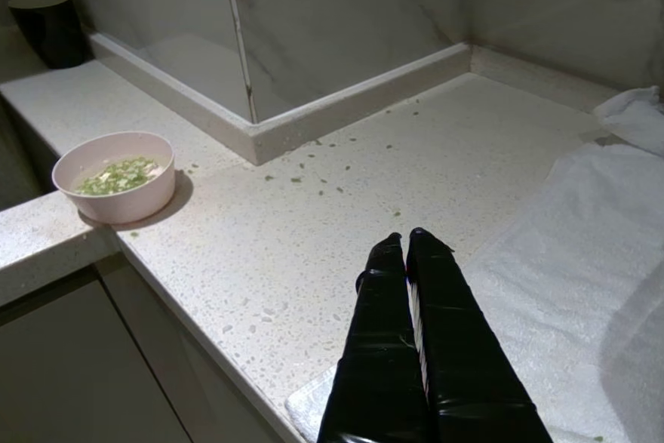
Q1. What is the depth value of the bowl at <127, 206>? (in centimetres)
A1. 48.6 centimetres.

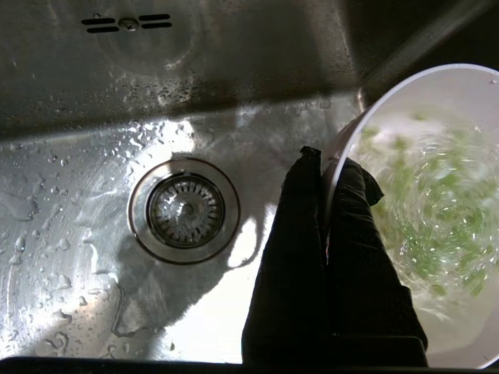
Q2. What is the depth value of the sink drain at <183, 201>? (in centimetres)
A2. 37.5 centimetres.

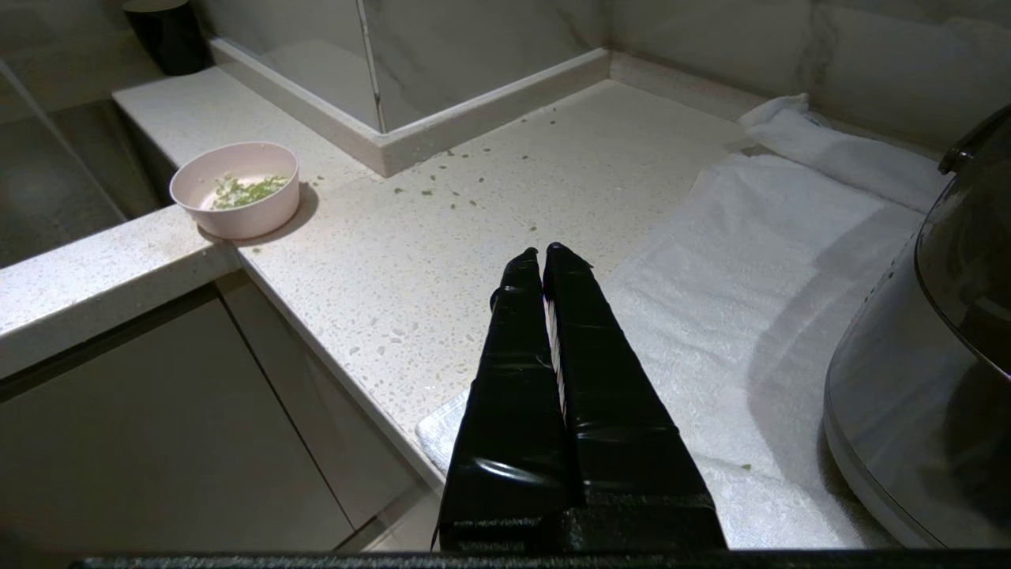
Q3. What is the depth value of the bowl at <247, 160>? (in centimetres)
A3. 54.9 centimetres.

